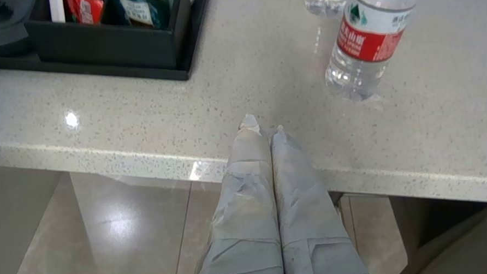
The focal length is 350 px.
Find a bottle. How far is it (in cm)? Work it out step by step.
Pixel: (381, 4)
Opposite edges: (342, 15), (400, 36)
Size in pixels = √((400 − 342)² + (36 − 15)²) = 62 px
Real size ≈ 6.1 cm
Depth = focal length × real size / size in pixels = 350 × 6.1 / 62 = 34.4 cm
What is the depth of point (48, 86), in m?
0.404
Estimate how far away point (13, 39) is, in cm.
42.7
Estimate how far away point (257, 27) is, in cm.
49.1
